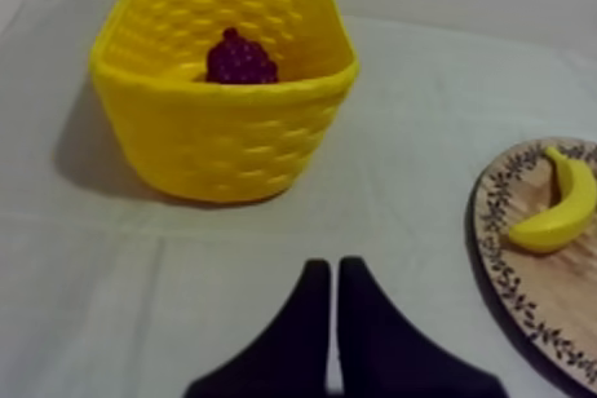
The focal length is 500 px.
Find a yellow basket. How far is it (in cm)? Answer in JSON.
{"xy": [222, 124], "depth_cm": 31.7}
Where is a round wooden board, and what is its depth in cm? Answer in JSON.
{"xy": [560, 288], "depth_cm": 35.8}
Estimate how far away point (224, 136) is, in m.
0.324
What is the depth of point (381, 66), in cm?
58.9
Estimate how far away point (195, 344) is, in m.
0.289
